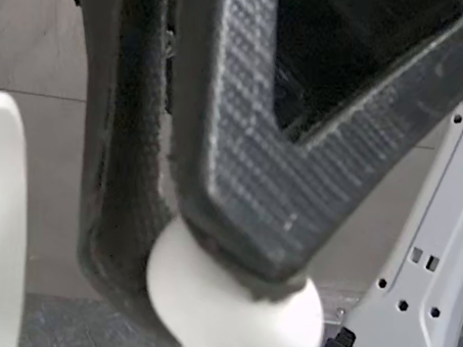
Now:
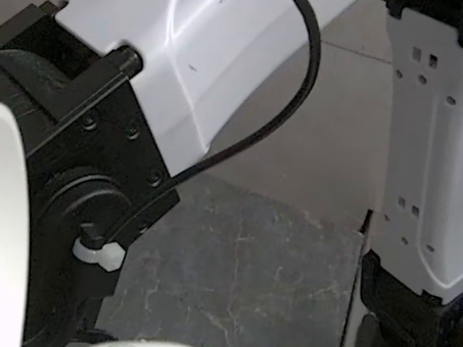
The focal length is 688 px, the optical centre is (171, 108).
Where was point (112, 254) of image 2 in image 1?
moved
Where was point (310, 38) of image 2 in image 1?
moved
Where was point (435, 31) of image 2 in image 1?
moved
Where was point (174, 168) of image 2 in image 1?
moved
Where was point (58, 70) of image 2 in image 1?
moved
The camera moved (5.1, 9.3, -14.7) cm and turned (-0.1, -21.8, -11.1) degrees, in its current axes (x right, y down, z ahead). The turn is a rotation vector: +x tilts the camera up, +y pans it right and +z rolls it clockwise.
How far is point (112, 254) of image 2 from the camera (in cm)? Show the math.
In image 1: it moved, so can't triangulate
Depth by eye ≈ 21.2 cm
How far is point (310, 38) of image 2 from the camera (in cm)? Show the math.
In image 1: it moved, so can't triangulate
Depth by eye ≈ 26.6 cm
